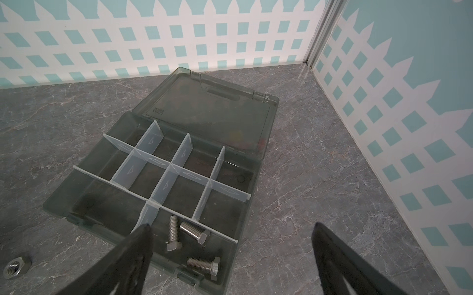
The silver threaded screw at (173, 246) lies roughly 20.5 centimetres from the fingertips.
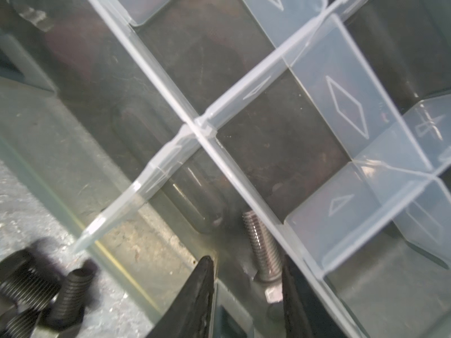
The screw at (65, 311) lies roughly 11.4 centimetres from the fingertips.
